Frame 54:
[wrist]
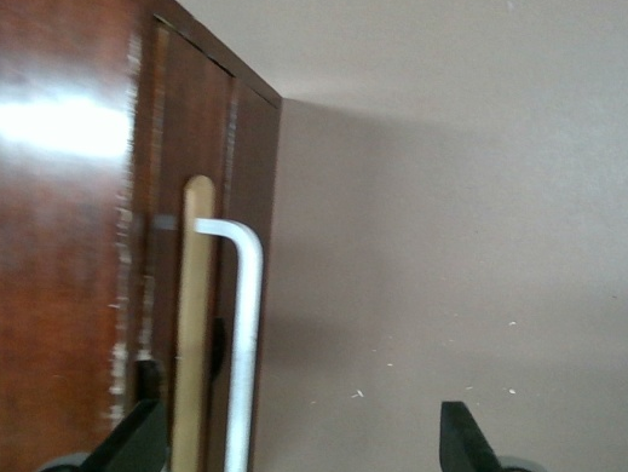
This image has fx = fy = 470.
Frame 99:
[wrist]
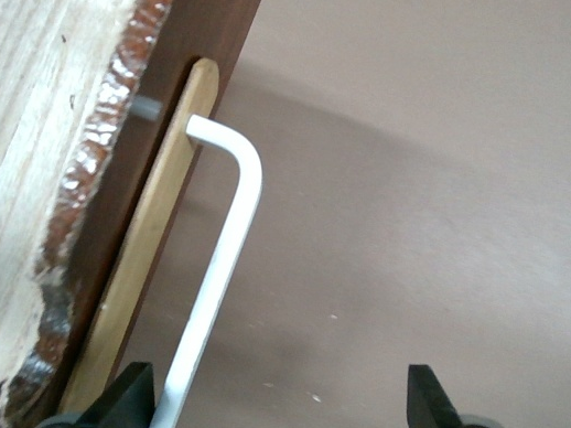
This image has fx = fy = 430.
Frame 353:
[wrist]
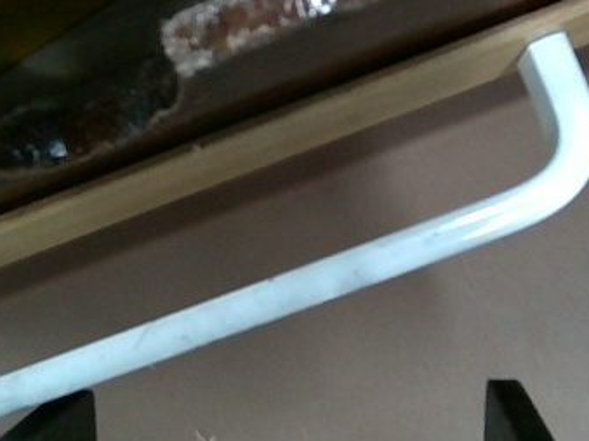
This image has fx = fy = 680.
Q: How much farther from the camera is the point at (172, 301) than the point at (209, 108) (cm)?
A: About 16.9 cm.
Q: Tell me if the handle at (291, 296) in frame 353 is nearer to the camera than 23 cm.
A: Yes.
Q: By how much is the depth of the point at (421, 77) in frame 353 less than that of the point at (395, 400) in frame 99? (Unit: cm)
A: 14.4 cm.
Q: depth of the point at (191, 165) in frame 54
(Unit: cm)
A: About 22.4 cm.
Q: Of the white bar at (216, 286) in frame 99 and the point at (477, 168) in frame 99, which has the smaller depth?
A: The white bar at (216, 286) in frame 99.
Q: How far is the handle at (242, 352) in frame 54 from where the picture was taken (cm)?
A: About 22.8 cm.
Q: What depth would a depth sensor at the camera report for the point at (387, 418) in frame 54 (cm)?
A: About 38.0 cm.
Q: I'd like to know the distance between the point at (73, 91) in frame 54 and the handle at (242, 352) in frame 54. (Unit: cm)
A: About 13.4 cm.
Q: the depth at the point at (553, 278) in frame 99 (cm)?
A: About 27.6 cm.
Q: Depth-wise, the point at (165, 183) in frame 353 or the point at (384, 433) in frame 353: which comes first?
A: The point at (165, 183) in frame 353.
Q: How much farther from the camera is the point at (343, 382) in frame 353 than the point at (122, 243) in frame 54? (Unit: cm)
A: 9.0 cm.
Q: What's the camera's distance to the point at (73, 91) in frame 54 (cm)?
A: About 18.1 cm.
